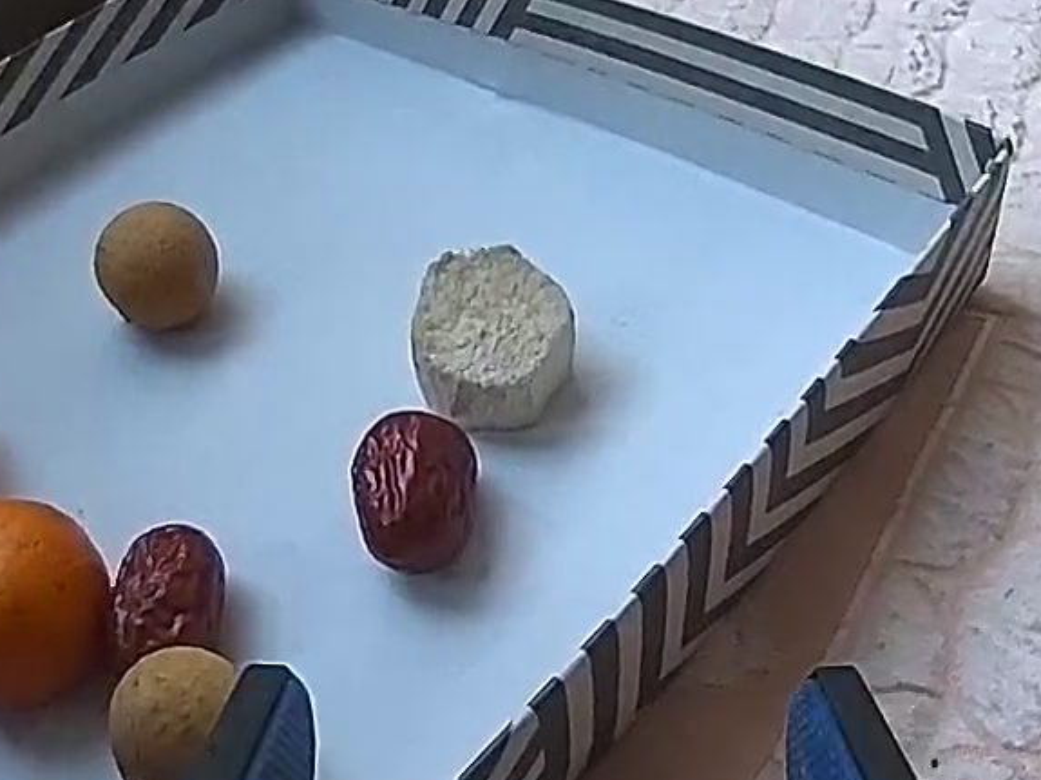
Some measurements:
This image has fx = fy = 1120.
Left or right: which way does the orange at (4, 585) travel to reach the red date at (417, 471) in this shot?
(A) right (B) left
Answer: A
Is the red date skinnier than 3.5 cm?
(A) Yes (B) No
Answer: A
